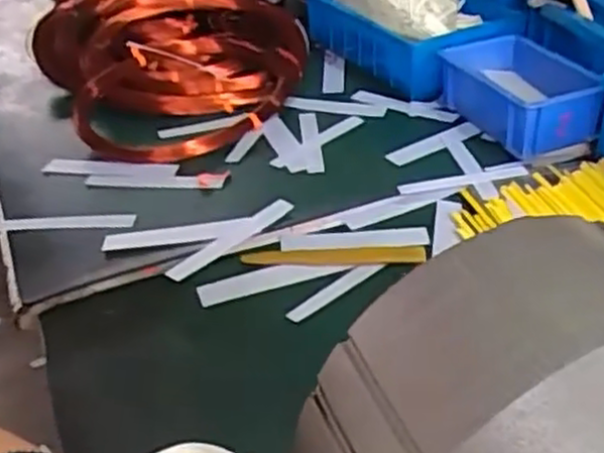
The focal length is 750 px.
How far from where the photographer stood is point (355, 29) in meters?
0.76

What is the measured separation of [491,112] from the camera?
67.2 centimetres

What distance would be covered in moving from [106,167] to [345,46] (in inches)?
11.46

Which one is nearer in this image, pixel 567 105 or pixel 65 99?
pixel 567 105

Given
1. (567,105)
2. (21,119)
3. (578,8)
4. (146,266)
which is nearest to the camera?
(146,266)

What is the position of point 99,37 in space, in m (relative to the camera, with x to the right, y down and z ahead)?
(-0.190, -0.179, 0.730)

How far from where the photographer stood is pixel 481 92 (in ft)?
2.18

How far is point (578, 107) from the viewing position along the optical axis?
61.3 centimetres

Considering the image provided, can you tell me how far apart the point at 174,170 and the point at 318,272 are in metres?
0.18

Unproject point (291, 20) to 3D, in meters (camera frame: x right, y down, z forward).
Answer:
(-0.011, -0.232, 0.844)

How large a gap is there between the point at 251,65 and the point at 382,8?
14.7cm

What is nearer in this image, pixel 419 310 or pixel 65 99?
pixel 419 310

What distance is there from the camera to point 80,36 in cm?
82.5

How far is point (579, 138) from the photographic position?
64.3 cm

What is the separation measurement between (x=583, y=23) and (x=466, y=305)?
1.736 feet

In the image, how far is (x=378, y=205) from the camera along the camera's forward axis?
1.901 feet

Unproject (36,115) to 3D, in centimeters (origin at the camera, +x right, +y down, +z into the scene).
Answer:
(-25.8, -11.0, 76.8)

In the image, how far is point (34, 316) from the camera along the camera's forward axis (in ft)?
1.74

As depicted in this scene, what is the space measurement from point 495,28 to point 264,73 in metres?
0.24

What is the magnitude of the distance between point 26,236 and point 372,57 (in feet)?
1.26

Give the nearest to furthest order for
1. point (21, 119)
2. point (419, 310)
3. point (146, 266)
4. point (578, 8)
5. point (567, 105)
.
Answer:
point (419, 310), point (146, 266), point (567, 105), point (578, 8), point (21, 119)

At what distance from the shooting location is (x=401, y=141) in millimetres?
661

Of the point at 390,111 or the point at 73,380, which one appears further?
the point at 390,111
